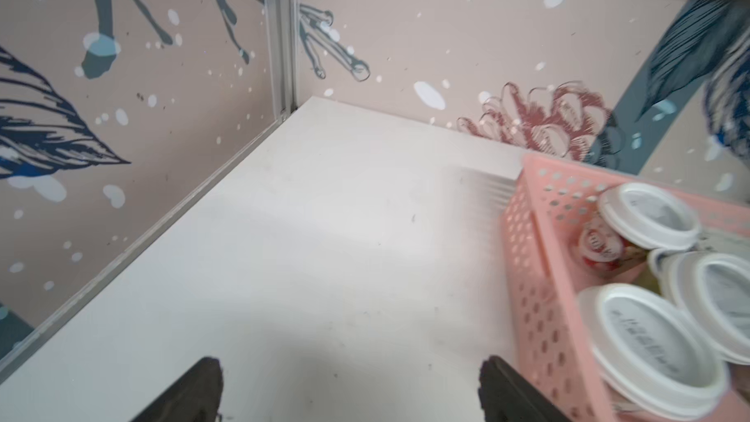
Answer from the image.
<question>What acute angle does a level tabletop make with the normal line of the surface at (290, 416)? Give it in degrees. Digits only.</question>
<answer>90</answer>
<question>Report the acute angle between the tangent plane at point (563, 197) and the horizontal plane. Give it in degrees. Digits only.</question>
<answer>86</answer>
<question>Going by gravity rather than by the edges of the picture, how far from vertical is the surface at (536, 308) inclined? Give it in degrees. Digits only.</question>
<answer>10</answer>
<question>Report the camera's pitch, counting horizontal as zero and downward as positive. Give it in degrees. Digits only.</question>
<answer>42</answer>
